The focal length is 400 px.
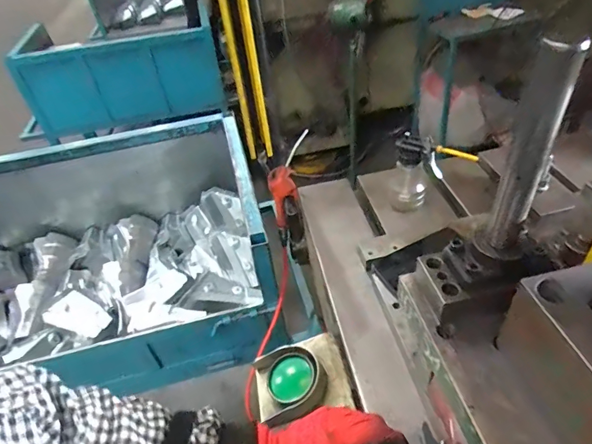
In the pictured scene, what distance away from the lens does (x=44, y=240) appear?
1390 millimetres

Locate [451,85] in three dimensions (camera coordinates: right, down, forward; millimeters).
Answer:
(974, -852, 2499)

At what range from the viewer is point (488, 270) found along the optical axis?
0.416 m

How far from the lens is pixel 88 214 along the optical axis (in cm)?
165.3

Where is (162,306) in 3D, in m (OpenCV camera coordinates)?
(-0.349, 0.223, 1.065)

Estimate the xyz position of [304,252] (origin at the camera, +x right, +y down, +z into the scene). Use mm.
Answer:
(20, 72, 945)

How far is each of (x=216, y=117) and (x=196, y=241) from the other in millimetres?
396

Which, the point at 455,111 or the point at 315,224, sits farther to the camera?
the point at 455,111

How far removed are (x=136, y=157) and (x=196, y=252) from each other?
0.430 meters

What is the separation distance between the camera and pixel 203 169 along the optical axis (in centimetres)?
144.0

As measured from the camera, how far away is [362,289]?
0.674 meters

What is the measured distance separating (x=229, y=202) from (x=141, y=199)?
1.364ft

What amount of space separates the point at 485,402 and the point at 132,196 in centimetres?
146.7

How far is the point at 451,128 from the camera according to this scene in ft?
8.628

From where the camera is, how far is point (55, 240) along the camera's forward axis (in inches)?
55.19

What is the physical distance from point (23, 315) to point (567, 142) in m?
1.525

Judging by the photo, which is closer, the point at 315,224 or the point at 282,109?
the point at 315,224

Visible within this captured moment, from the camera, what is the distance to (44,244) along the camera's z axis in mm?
1378

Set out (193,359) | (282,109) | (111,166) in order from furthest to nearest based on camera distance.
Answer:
1. (282,109)
2. (111,166)
3. (193,359)

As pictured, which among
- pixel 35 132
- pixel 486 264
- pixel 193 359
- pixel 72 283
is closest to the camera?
pixel 486 264

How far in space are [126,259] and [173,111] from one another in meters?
1.551

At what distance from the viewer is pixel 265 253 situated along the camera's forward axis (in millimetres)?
876

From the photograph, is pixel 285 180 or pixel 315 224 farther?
pixel 285 180
